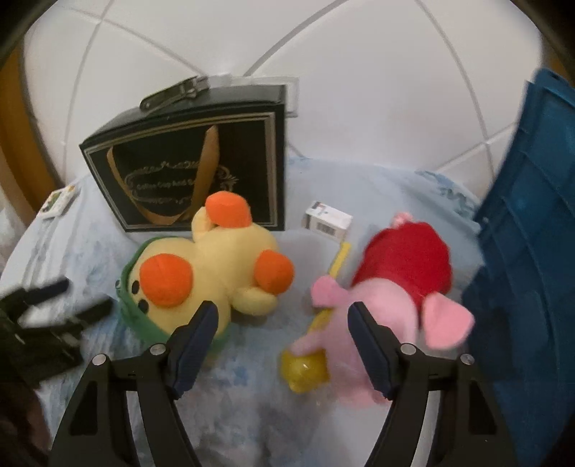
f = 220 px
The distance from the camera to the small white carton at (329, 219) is 28.8cm.
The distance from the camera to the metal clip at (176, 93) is 19.8cm.
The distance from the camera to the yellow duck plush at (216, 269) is 17.8cm.
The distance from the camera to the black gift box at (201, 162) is 20.3cm.
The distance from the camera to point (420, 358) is 6.2cm.
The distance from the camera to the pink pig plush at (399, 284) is 16.2cm.
